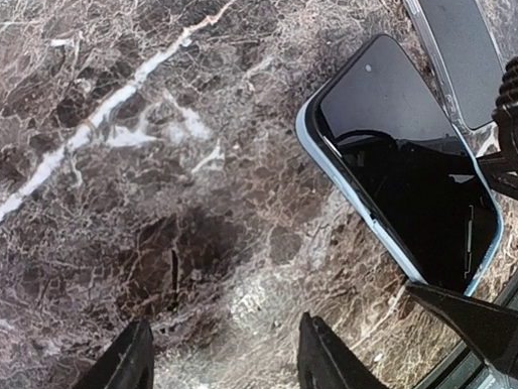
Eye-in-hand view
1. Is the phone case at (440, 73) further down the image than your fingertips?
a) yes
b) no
b
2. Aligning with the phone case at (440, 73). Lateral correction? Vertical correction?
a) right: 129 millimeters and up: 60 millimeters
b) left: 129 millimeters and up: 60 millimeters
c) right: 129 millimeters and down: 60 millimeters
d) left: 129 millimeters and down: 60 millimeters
a
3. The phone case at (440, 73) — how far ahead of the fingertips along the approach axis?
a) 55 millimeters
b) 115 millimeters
b
